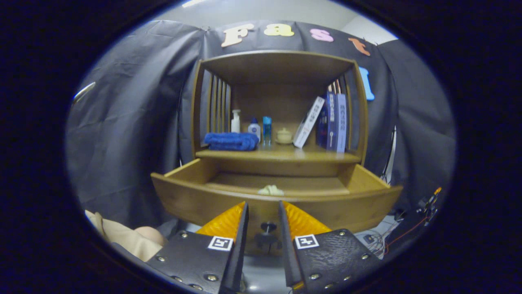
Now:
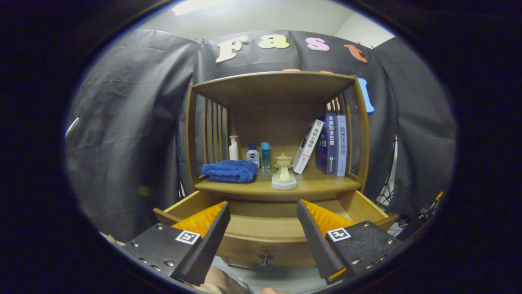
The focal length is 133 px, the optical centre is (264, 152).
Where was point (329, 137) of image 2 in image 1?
[329, 113]
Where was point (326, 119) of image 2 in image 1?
[327, 97]
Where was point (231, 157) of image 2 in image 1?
[233, 130]
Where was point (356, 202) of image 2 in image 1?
[356, 176]
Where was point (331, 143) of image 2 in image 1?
[331, 119]
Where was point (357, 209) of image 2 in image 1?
[357, 182]
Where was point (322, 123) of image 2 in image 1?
[323, 100]
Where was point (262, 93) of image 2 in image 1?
[267, 71]
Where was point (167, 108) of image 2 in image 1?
[171, 86]
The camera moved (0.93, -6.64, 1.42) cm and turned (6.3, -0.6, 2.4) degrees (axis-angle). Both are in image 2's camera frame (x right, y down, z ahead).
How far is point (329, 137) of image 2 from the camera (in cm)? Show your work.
Match in image 1: (329, 113)
Lens distortion: too large to triangulate
Estimated depth ≈ 44.2 cm
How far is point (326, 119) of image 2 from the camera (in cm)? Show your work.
Match in image 1: (327, 97)
Lens distortion: too large to triangulate
Estimated depth ≈ 44.0 cm
